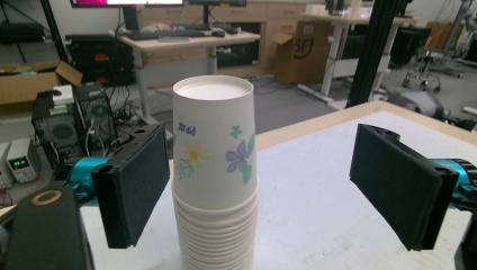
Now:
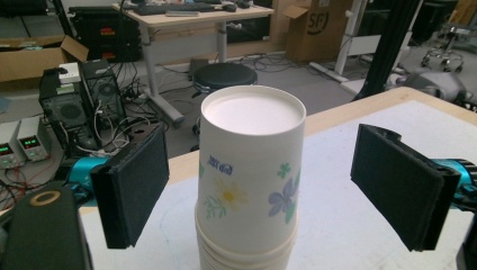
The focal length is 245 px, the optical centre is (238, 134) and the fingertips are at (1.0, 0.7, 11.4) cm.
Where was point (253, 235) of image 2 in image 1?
[216, 190]
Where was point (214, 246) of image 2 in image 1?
[185, 206]
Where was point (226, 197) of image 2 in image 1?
[192, 156]
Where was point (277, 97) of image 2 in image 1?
[235, 83]
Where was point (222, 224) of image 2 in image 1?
[191, 182]
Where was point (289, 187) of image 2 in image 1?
[243, 148]
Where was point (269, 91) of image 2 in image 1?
[230, 80]
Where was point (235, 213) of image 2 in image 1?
[200, 170]
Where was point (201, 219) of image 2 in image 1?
[176, 184]
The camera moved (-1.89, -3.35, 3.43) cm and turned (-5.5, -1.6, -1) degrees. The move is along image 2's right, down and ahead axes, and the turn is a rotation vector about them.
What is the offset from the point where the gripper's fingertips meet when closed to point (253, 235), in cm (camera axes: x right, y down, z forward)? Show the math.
Match in image 1: (216, 190)
Lens distortion: small
Without the rotation = (216, 190) rotated by (5.5, 1.6, 1) degrees = (222, 165)
Disparity in y = 165 - 235 = -70 px
Pixels from centre = 165 - 134 = 31 px
Depth = (focal length * move down - pixels from centre * move ahead) / disparity = (245 * (-3.35) - 31 * 3.43) / (-70) = (-820.75 - 106.33) / (-70) = -927.08 / (-70) = 13.2 cm
Right of the camera = (x - centre x) * depth / focal length = (253 - 238) * 13.2 / 245 = 0.8 cm
Down from the camera = (y - centre y) * depth / focal length = (235 - 134) * 13.2 / 245 = 5.4 cm
From the fingertips = (right, down, depth) - fingertips = (0.8, 5.4, 13.2) - (1.0, 0.7, 11.4) = (-0.2, 4.7, 1.8) cm
Is that point where the fingertips would close? no
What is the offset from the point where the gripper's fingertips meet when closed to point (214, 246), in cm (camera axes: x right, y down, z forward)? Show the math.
Match in image 1: (185, 206)
Lens distortion: small
Without the rotation = (185, 206) rotated by (5.5, 1.6, 1) degrees = (192, 180)
Disparity in y = 180 - 246 = -66 px
Pixels from centre = 180 - 134 = 46 px
Depth = (focal length * move down - pixels from centre * move ahead) / disparity = (245 * (-3.35) - 46 * 3.43) / (-66) = (-820.75 - 157.78) / (-66) = -978.53 / (-66) = 14.8 cm
Right of the camera = (x - centre x) * depth / focal length = (214 - 238) * 14.8 / 245 = -1.4 cm
Down from the camera = (y - centre y) * depth / focal length = (246 - 134) * 14.8 / 245 = 6.8 cm
From the fingertips = (right, down, depth) - fingertips = (-1.4, 6.8, 14.8) - (1.0, 0.7, 11.4) = (-2.4, 6.1, 3.4) cm
Is that point where the fingertips would close? no
